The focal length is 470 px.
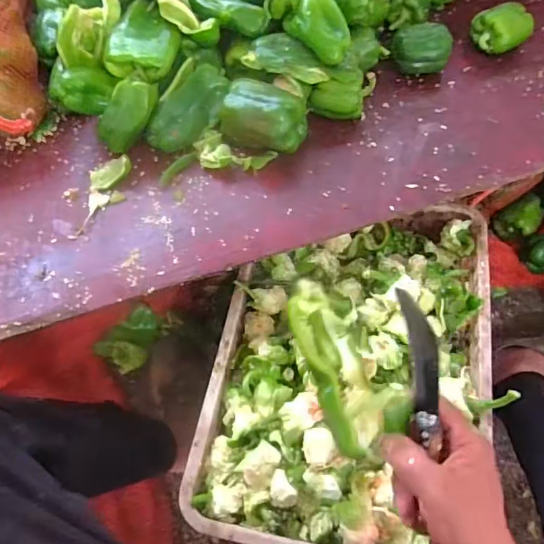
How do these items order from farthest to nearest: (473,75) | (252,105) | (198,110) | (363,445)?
(473,75) > (198,110) > (252,105) > (363,445)

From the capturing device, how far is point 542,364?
779mm

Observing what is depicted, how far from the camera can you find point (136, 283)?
0.605 metres

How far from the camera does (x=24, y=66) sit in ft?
2.265

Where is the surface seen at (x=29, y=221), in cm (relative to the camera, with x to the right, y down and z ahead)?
(-34.4, -7.2, 66.2)

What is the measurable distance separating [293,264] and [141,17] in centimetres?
42.9

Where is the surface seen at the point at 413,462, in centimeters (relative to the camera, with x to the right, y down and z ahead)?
(11.0, 14.8, 36.5)

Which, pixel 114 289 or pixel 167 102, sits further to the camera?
pixel 167 102

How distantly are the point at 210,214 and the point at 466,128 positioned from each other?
1.363 feet

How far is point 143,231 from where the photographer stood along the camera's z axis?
646 mm

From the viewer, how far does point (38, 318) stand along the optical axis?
0.589 meters

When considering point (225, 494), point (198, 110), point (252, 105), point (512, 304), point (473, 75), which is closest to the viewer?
point (225, 494)

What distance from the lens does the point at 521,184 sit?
3.105 ft

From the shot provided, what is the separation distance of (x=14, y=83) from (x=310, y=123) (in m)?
0.444

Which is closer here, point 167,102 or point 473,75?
point 167,102

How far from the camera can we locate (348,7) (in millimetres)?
698

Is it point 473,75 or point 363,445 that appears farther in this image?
point 473,75

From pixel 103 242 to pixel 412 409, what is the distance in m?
0.458

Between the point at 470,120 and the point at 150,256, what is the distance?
529 millimetres

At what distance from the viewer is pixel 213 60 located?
756mm

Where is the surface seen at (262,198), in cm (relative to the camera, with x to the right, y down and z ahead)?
(-1.4, -10.5, 66.7)

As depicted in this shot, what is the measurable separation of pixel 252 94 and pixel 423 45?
0.299m

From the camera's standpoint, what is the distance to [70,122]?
0.761 m
